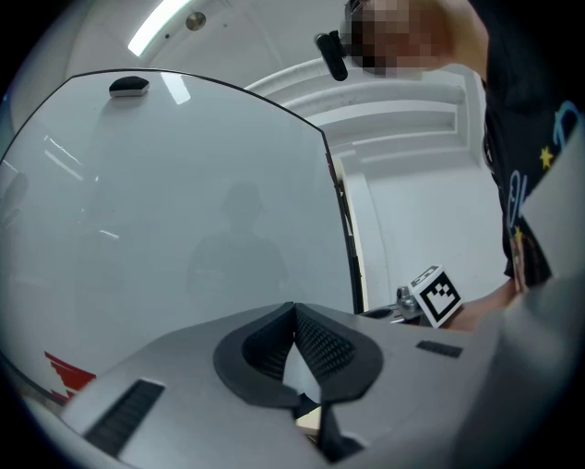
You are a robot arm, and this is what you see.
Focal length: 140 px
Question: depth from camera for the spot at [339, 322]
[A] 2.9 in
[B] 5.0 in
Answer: A

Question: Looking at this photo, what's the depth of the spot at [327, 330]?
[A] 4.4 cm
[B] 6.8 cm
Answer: B

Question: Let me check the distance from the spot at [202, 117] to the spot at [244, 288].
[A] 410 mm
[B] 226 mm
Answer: A

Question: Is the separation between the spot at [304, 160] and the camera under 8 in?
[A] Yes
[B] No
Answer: B

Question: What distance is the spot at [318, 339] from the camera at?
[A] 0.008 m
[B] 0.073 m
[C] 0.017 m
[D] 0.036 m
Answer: B

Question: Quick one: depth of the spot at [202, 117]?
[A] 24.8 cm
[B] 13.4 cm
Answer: A

